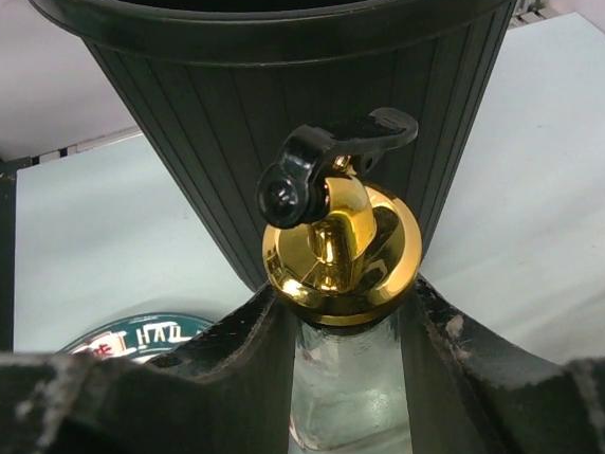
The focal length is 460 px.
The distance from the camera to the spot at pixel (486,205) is 0.408 meters.
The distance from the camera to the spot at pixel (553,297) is 0.349 meters.
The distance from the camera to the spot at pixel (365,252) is 0.098 meters.
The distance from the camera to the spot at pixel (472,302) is 0.357 meters.
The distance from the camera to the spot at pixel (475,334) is 0.086 meters.
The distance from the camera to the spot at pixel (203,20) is 0.135 meters.
